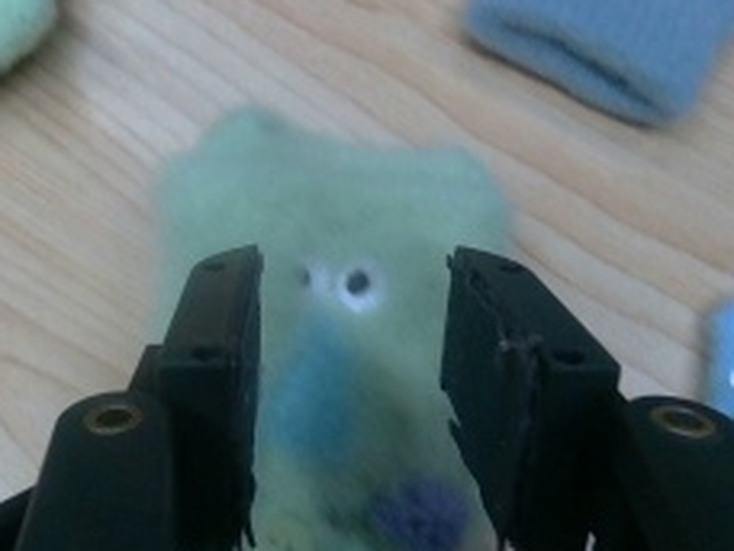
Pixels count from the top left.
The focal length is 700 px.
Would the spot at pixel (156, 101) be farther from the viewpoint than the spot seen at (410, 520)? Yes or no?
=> Yes.
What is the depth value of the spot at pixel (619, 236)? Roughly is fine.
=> 168 mm.
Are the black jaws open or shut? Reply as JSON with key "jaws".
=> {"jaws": "open"}
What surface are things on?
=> Light wood-grain surface
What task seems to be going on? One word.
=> Grasping
